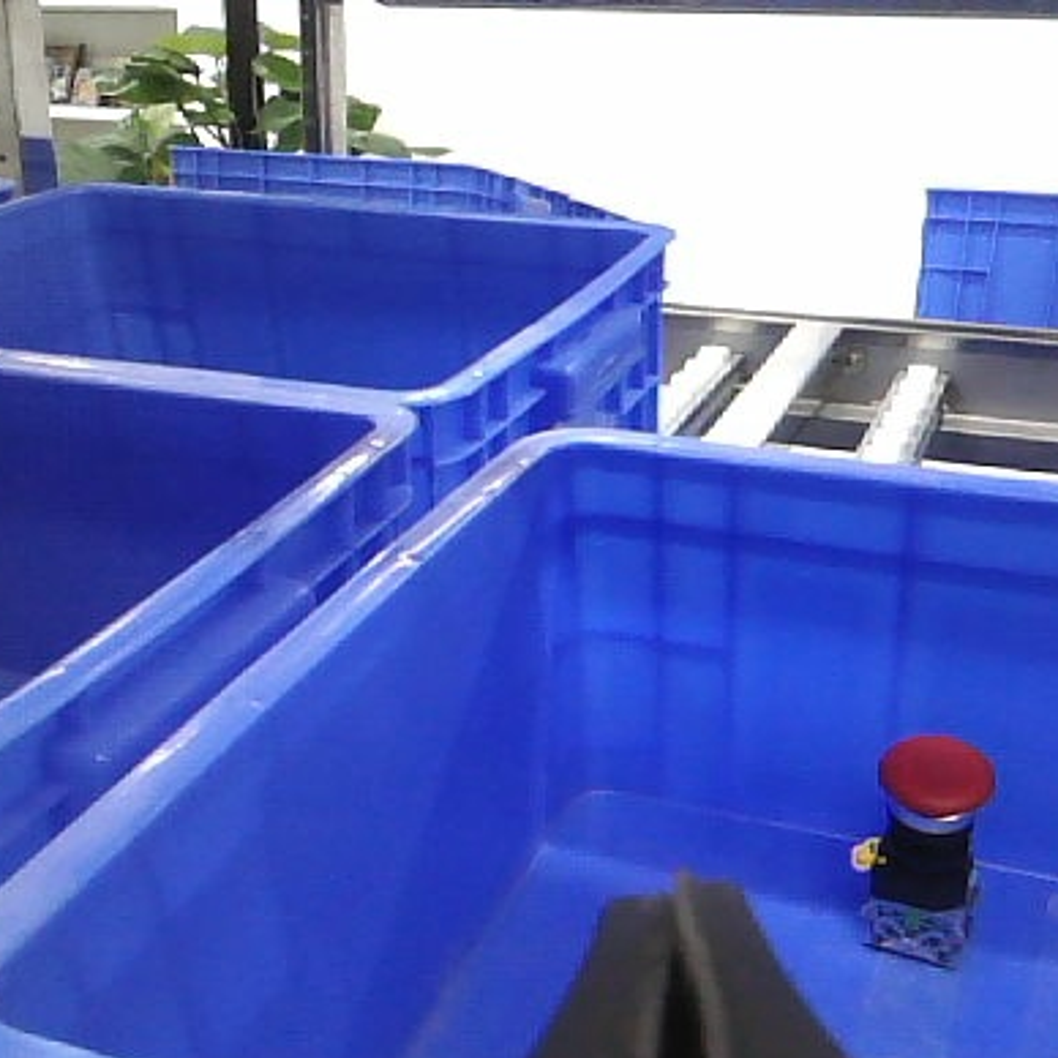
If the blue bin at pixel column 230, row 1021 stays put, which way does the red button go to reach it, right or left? left
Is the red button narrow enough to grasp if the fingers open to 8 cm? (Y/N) Y.
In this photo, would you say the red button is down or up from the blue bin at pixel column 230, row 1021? up
